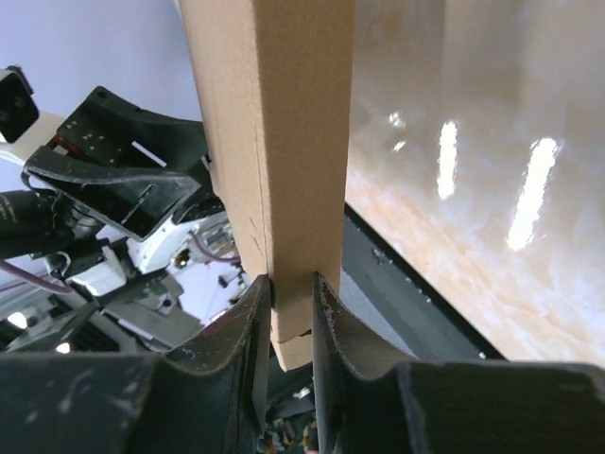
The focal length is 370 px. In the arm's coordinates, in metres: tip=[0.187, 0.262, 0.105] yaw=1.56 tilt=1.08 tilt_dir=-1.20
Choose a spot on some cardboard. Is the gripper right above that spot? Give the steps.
Cardboard: at (271, 61)
Where the gripper would land: (475, 177)
Error right in the image ≈ -0.035 m
Error up in the image ≈ 0.076 m
Image right, in the arm's axes = (cos(yaw), sin(yaw)) = (cos(1.56), sin(1.56)) = (0.011, 1.000)
Image up, in the arm's axes = (-sin(yaw), cos(yaw)) = (-1.000, 0.011)
Move = error right × image right + error up × image up = -0.035 × (0.011, 1.000) + 0.076 × (-1.000, 0.011) = (-0.076, -0.034) m
Target = tip + move = (0.187, 0.262) + (-0.076, -0.034) = (0.111, 0.228) m
Distance to move = √((-0.076)² + (-0.034)²) = 0.083 m
Lined up (within 0.02 m)? 0.083 ≥ 0.02, so no
